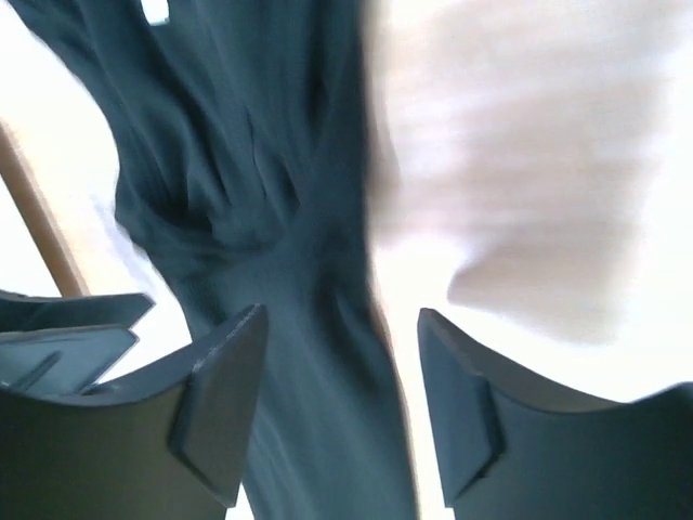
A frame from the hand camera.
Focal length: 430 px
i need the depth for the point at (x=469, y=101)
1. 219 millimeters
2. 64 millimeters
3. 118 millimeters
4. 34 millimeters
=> 3. 118 millimeters
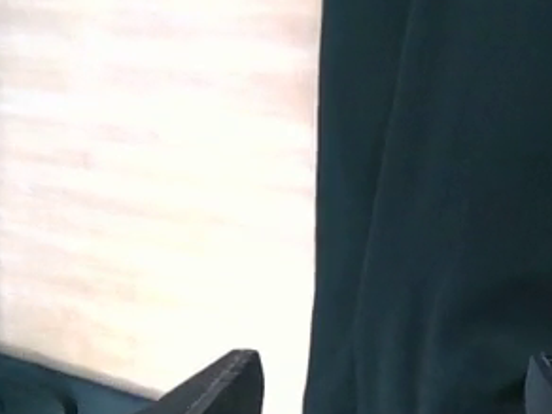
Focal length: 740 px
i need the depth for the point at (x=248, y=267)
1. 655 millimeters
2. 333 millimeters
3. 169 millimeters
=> 2. 333 millimeters
